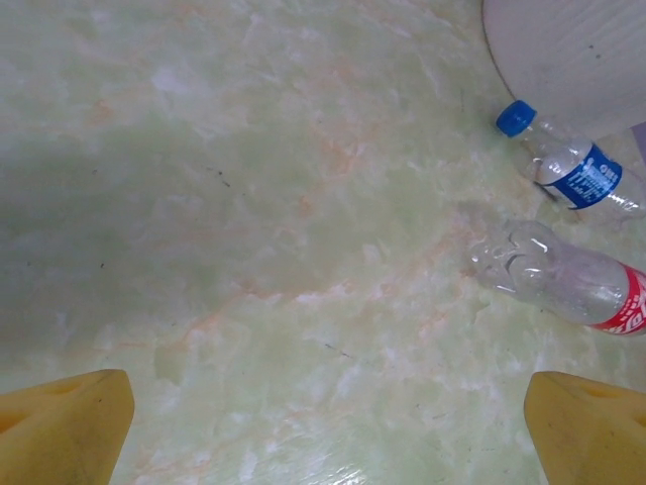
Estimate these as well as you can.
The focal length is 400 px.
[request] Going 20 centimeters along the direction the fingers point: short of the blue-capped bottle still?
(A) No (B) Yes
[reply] (B)
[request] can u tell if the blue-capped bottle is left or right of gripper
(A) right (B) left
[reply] (A)
